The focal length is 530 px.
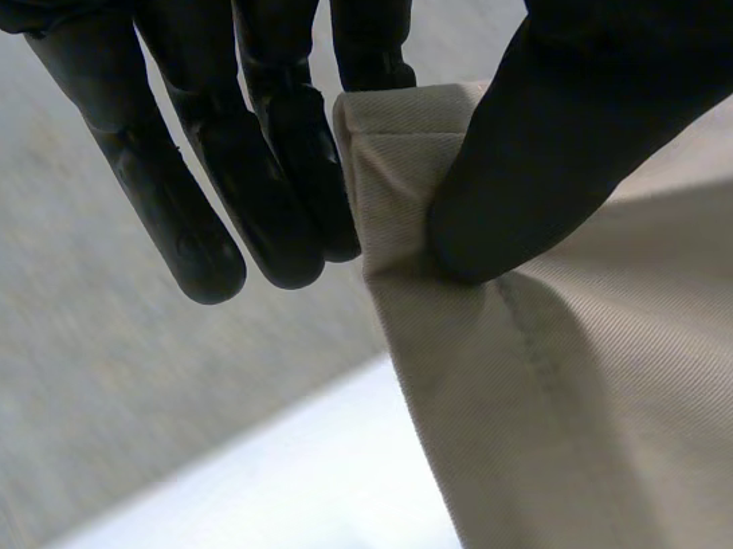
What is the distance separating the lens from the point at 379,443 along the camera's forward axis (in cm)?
54.2

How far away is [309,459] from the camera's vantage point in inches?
22.19

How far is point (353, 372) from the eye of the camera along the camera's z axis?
2.312 ft

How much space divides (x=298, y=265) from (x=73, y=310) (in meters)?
0.550

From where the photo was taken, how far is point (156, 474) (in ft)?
2.043

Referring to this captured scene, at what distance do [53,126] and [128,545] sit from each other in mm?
449

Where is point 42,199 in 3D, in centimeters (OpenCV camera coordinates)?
(-35.0, -8.1, 55.8)

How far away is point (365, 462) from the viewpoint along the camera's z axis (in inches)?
20.58

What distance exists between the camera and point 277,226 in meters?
0.125

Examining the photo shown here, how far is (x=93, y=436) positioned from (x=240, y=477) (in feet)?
0.608

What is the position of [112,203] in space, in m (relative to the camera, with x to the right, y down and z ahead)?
(-0.286, -0.080, 0.584)

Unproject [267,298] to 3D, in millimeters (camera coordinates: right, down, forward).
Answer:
(-124, 31, 657)

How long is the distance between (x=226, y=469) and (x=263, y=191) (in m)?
0.553

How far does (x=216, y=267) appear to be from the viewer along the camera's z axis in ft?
0.386

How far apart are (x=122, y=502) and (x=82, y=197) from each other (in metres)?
0.361

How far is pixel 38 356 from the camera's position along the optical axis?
56.8 centimetres

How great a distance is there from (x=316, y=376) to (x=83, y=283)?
0.300 m

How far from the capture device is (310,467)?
0.549m
